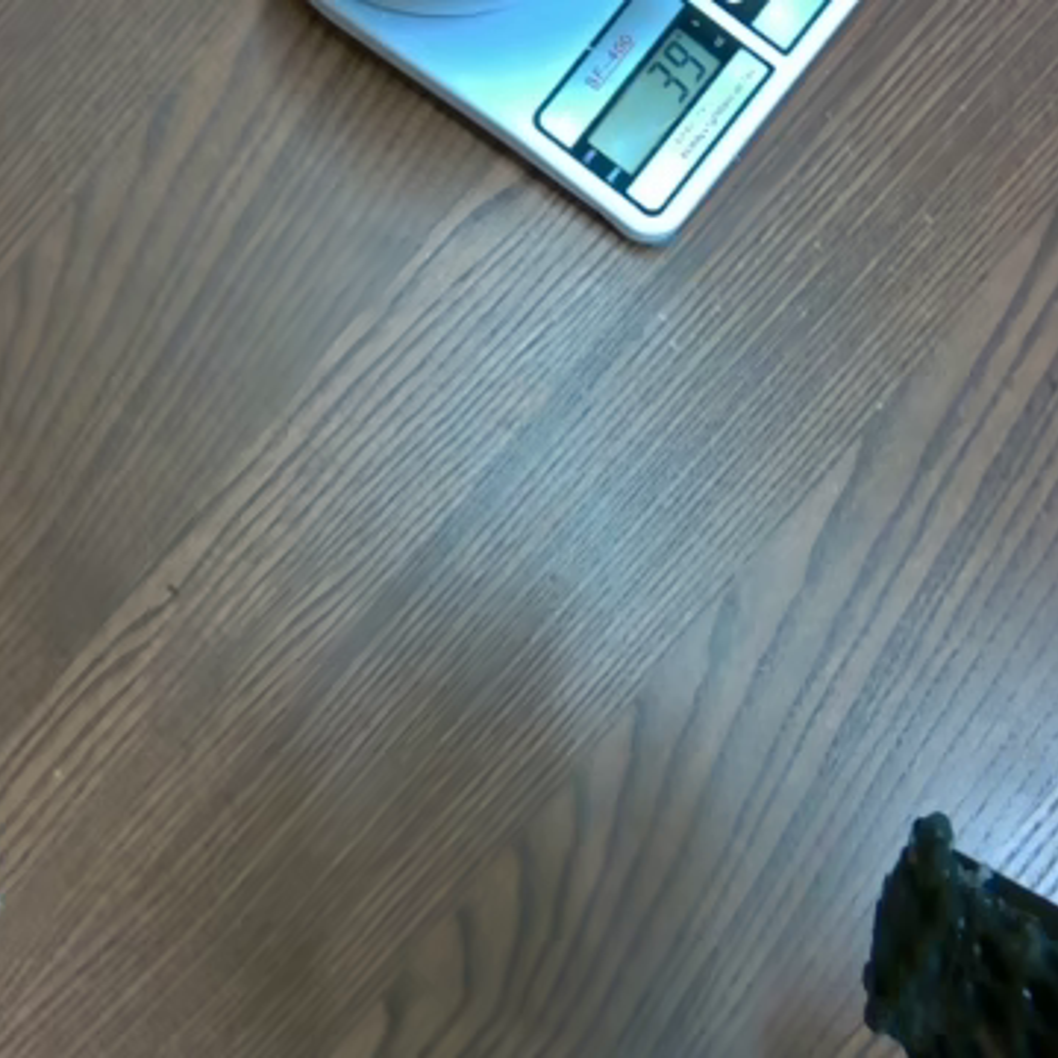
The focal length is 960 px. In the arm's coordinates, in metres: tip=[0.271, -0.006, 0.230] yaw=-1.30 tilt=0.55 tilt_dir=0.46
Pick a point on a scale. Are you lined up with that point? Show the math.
Scale: at (627, 89)
Spot straight below the gripper: (513, 688)
Error right in the image: about 0.040 m
Error up in the image: about 0.207 m
Image right, in the arm's axes = (cos(yaw), sin(yaw)) = (cos(-1.30), sin(-1.30)) = (0.267, -0.964)
Image up, in the arm's axes = (-sin(yaw), cos(yaw)) = (0.964, 0.267)
Move = error right * image right + error up * image up = 0.040 * (0.267, -0.964) + 0.207 * (0.964, 0.267) = (0.210, 0.017) m
New position = tip + move = (0.271, -0.006) + (0.210, 0.017) = (0.481, 0.011) m
Length of the move = sqrt(0.210^2 + 0.017^2) = 0.211 m
Lined up (within 0.02 m)? 0.211 >= 0.02, so no
